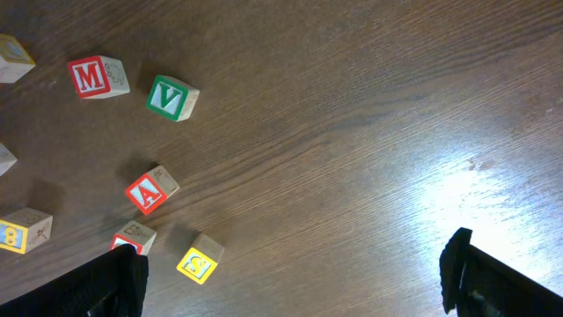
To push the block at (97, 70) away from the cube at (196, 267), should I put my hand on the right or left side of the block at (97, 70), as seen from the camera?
right

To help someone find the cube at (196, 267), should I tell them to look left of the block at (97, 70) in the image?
no

